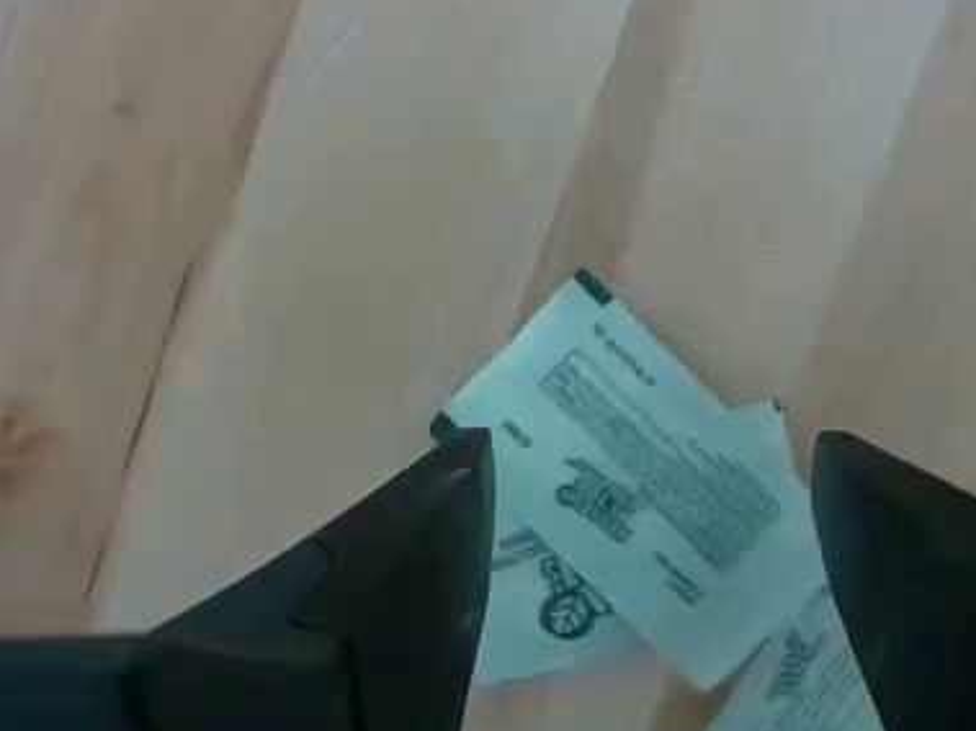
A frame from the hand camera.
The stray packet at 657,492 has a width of 1.4 inches.
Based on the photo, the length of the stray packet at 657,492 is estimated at 2.6 inches.
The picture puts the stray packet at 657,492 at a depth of 5.2 inches.
